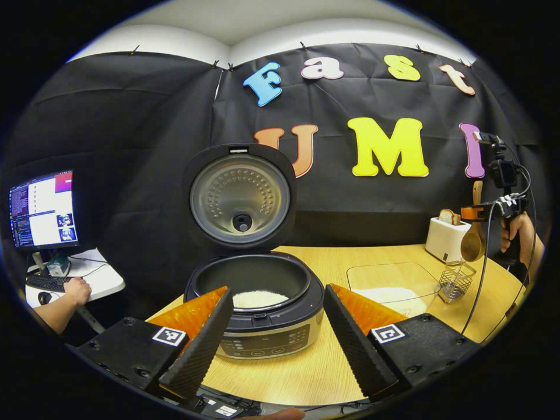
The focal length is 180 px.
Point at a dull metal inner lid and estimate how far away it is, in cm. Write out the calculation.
Position in the image: (238, 197)
Endpoints: (189, 198), (289, 198)
Span in pixels = 289 - 189 = 100 px
Actual span ≈ 19.3 cm
Depth = focal length · actual span / span in pixels = 180 · 19.3 / 100 = 34.7 cm
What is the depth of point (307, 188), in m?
0.782
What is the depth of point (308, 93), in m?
0.725
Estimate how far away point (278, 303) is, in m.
0.201
